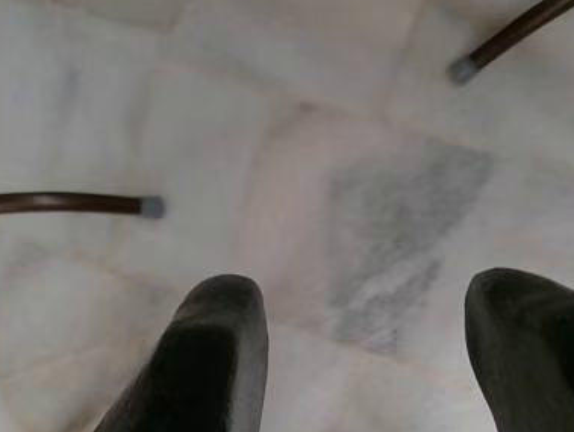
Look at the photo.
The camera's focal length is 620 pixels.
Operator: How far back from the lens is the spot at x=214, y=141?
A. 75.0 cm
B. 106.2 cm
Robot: A.
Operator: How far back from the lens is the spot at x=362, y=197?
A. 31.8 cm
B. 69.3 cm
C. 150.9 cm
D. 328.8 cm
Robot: B.
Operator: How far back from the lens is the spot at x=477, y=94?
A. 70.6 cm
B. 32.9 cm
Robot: A.
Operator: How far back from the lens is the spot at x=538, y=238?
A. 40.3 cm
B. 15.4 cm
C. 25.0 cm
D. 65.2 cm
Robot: D.
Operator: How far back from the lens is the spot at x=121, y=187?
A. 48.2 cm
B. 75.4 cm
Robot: B.
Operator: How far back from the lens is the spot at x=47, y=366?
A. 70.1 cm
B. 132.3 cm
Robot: A.
